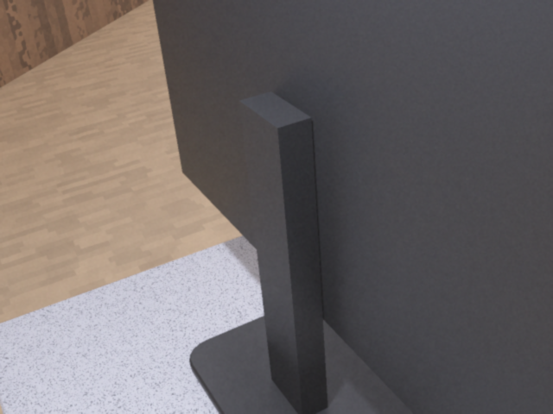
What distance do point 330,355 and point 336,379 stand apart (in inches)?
1.21

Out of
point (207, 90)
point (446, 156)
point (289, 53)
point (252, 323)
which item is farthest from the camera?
point (252, 323)

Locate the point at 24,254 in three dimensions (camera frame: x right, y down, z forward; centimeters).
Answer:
(-86.3, 16.1, 239.8)

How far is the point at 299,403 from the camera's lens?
0.578 m

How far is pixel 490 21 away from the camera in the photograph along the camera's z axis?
287mm

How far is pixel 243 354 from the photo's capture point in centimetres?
65.7

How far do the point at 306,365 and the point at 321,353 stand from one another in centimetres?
1.6

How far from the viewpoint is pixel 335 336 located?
0.667 m

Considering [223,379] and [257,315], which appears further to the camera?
[257,315]

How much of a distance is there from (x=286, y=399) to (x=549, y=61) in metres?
0.416

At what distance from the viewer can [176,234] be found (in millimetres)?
2428

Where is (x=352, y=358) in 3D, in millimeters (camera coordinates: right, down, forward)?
(69, 139, 641)

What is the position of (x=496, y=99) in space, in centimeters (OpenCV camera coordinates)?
(9.4, -4.6, 29.8)

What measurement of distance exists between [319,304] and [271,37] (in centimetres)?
20.1

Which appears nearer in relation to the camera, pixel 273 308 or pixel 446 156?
pixel 446 156

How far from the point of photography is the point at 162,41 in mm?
681

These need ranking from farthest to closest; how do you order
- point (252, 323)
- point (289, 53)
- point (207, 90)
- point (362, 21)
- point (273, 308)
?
point (252, 323) > point (207, 90) > point (273, 308) > point (289, 53) > point (362, 21)

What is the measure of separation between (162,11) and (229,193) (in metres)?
0.181

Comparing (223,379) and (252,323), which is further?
(252,323)

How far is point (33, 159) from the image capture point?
3007 mm

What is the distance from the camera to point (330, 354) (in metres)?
0.647

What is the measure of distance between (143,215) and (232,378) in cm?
197.6

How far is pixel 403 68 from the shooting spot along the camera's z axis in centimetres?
35.0
